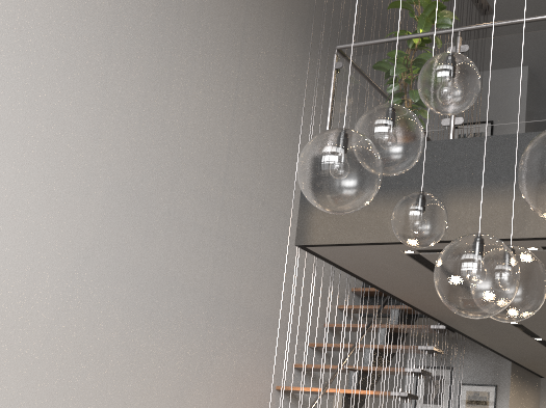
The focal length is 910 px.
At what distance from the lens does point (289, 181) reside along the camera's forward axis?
783 cm

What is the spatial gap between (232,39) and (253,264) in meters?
1.75

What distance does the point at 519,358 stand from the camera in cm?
892

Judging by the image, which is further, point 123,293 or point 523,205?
point 123,293

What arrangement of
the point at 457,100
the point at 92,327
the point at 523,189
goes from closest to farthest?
the point at 523,189 → the point at 457,100 → the point at 92,327

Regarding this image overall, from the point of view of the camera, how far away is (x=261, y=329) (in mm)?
7324

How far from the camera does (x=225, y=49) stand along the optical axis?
23.3 ft

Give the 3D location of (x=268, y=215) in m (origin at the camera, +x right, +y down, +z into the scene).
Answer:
(-0.03, 0.10, 7.52)

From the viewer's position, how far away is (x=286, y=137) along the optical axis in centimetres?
783

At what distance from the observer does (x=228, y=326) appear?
6925 millimetres

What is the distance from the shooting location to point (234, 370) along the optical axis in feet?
22.8

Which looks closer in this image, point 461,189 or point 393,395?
point 461,189

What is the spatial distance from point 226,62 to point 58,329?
264cm

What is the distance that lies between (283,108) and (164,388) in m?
2.74

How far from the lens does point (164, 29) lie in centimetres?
648

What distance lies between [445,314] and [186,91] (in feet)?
8.57

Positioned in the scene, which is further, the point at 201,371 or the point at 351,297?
the point at 351,297

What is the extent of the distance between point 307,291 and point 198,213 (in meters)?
1.71

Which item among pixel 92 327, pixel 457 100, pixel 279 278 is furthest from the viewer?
pixel 279 278

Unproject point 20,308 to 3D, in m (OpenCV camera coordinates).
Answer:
(-1.41, 0.60, 5.19)

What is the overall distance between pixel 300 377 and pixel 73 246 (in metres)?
2.93

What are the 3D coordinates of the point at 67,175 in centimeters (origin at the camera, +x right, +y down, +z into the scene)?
(-122, -16, 558)

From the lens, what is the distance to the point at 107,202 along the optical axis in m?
5.87
